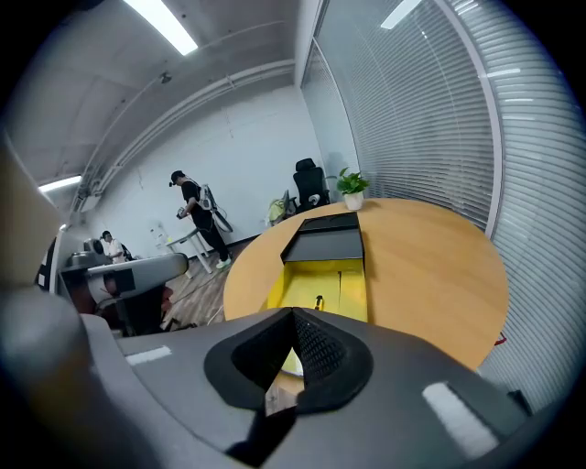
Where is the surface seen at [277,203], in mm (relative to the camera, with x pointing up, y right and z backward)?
(482, -235, -2049)

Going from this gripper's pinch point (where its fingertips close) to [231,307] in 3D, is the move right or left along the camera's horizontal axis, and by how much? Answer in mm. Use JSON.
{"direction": "left", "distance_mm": 160}

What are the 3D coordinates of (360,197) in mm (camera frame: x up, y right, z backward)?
(198, 346, -662)

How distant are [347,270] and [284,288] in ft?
0.527

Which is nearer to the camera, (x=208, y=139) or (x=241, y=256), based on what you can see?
(x=241, y=256)

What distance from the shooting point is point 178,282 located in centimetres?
204.3

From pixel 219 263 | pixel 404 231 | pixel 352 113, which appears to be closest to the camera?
pixel 404 231

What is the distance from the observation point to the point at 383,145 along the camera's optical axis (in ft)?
2.425

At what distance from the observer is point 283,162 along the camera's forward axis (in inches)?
87.69

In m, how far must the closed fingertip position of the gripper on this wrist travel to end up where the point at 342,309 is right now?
0.191

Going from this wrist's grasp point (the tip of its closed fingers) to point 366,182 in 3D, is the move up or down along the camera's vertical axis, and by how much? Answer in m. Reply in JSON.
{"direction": "up", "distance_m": 0.308}

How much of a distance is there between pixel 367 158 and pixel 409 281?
1089 mm

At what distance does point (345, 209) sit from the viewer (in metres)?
0.756

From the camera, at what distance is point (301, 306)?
0.277 metres

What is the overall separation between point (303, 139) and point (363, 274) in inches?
98.10

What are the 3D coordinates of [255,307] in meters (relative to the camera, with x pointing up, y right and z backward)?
(-0.176, -0.092, -0.312)

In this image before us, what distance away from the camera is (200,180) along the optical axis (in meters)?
2.213

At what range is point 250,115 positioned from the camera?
1.870 meters

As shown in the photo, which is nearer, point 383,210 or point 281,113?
point 383,210

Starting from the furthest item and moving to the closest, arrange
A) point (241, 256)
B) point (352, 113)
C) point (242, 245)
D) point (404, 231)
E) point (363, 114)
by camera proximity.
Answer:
point (242, 245)
point (352, 113)
point (363, 114)
point (241, 256)
point (404, 231)

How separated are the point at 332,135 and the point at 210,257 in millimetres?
2990

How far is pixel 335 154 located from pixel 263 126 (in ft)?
4.609

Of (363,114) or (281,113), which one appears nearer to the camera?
(363,114)

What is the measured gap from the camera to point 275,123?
1.949m

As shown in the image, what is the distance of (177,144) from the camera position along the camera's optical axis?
188.0 centimetres

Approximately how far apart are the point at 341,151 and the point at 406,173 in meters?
0.912

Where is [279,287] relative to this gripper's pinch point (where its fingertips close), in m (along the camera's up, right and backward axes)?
(-0.069, -0.026, -0.208)
